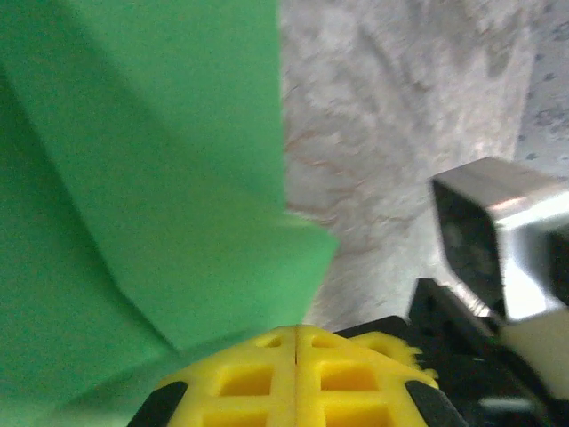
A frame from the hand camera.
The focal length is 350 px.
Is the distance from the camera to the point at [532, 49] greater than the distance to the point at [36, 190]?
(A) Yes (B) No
A

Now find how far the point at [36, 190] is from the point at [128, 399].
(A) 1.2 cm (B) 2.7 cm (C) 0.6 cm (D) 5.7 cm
D

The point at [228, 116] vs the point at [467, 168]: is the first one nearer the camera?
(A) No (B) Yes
B

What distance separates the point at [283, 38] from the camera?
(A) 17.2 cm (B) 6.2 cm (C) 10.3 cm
C

